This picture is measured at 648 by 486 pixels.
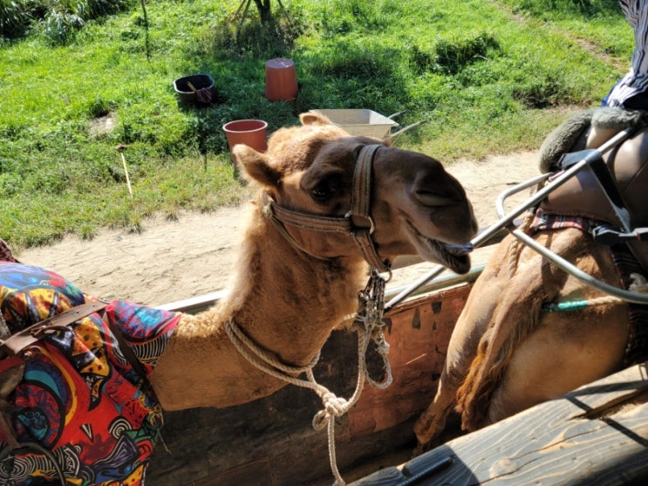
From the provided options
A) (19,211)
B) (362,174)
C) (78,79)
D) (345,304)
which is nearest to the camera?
(362,174)

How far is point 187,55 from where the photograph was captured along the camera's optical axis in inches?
441

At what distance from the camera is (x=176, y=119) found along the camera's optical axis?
28.0 feet

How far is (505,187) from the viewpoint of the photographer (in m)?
7.30

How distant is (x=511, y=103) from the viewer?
9.55m

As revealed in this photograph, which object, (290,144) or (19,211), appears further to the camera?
(19,211)

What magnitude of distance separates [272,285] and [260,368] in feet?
1.29

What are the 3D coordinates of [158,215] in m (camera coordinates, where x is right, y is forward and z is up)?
(-2.17, 6.73, 0.35)

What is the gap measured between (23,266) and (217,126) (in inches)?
259

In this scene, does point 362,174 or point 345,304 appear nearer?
point 362,174

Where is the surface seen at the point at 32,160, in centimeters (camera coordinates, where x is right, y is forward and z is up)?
(-429, 758, 121)

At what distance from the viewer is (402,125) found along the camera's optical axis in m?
8.86

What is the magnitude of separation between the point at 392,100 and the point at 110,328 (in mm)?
8088

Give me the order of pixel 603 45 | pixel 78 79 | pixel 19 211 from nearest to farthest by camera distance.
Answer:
pixel 19 211 < pixel 78 79 < pixel 603 45

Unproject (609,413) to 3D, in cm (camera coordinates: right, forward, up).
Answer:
(100, 179, -59)

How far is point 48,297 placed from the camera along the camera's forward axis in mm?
2068

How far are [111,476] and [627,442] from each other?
6.28ft

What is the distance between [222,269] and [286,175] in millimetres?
4033

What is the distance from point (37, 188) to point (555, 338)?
701 centimetres

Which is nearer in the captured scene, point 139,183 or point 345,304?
point 345,304

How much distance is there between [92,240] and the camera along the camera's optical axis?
6.30 meters

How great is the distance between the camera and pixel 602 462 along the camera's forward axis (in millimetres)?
1537

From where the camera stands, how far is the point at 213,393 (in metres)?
2.35
